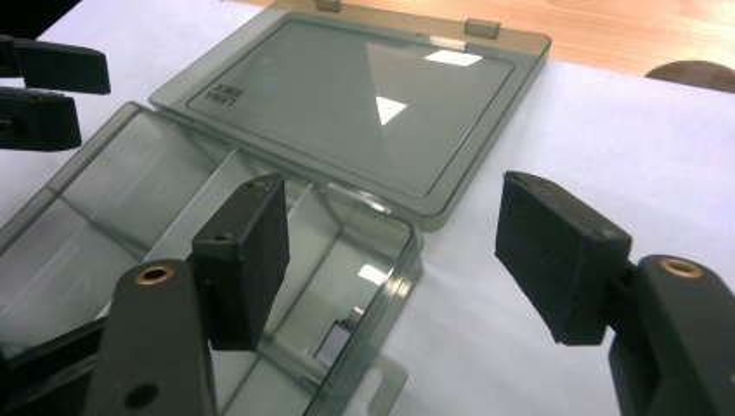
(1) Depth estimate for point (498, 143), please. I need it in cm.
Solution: around 19.1 centimeters
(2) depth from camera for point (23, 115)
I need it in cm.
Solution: around 15.0 centimeters
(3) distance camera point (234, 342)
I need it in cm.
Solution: around 7.4 centimeters
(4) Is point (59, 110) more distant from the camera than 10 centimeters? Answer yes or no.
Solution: yes
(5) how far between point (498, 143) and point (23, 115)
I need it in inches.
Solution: around 8.2 inches
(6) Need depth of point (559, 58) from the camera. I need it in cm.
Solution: around 23.4 centimeters
